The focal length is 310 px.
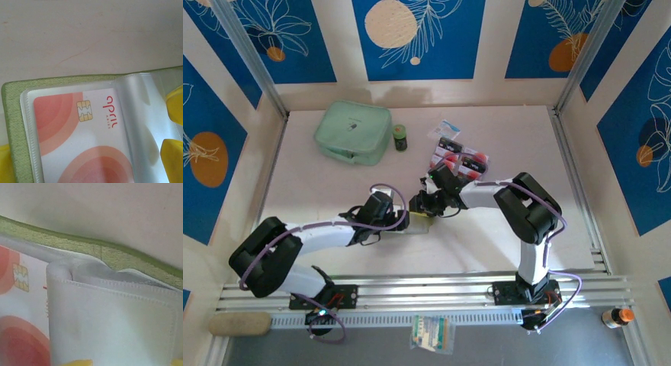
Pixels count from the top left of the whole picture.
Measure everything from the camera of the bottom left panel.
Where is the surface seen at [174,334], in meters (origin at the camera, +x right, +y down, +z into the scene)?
(0.025, 0.018, 0.090)

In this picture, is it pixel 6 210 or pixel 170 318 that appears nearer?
pixel 170 318

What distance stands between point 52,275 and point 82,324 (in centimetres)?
1.9

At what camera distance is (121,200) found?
0.331 feet

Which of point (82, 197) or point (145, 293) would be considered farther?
point (82, 197)

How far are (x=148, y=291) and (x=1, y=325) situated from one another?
8.7 cm

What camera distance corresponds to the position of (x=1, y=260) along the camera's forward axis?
0.133 meters

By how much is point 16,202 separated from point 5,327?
66mm

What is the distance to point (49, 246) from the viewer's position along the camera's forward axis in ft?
0.377

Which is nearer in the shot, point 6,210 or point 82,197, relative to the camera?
point 82,197

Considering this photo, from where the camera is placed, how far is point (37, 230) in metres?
0.117

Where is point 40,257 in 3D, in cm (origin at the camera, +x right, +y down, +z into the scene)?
(-1.9, -0.6, 11.8)

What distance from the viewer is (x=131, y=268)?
10.2 cm

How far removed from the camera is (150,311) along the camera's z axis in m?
0.092

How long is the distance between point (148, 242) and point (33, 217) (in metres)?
0.079

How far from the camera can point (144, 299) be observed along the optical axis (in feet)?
0.303

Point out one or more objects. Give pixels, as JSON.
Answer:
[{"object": "clear sleeves", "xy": [114, 335]}]

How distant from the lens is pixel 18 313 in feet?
0.453
